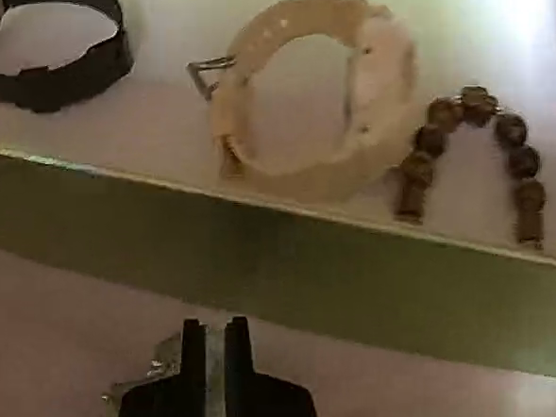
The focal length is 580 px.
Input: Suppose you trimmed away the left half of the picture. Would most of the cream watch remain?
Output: Yes
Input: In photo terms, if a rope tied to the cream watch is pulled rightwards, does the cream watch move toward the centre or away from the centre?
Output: Away from the centre
